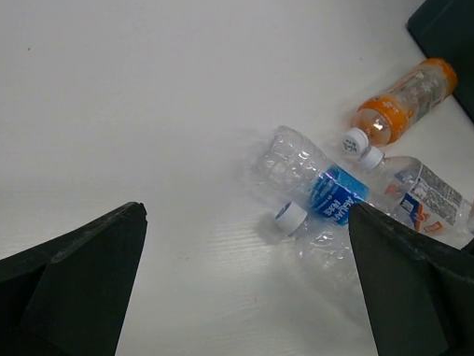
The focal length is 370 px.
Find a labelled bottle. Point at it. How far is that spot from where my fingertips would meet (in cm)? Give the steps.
Where the fingertips would meet: pixel (247, 206), depth ≈ 14.9 cm
Labelled bottle: pixel (386, 115), depth ≈ 43.9 cm
Ahead = object depth - fingertip depth = 43.9 - 14.9 = 29.0 cm
Right of the fingertips ≈ 15.6 cm
Down from the fingertips ≈ -7.8 cm
Straight-line distance = √(ahead² + right² + down²) = √(29.0² + 15.6² + (-7.8)²) = 33.8 cm
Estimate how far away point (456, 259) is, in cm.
8.5
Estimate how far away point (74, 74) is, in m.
0.382
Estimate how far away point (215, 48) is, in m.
0.457
